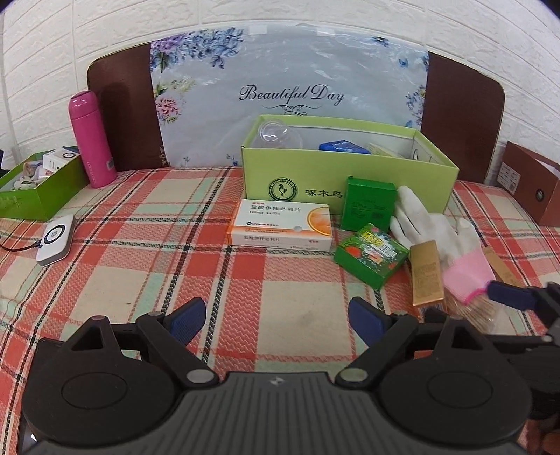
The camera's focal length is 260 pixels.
The surface at (297, 329) is at a depth of 21.1 centimeters.
The surface at (427, 333) lies at roughly 8.2 centimeters from the camera.
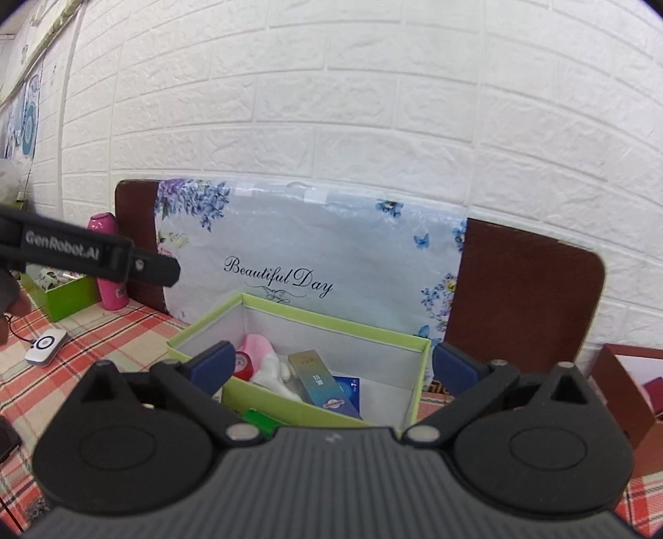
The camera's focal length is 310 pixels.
The surface at (335, 178) is at a depth of 38.3 centimeters.
The surface at (309, 522) lies at roughly 3.4 centimeters from the camera.
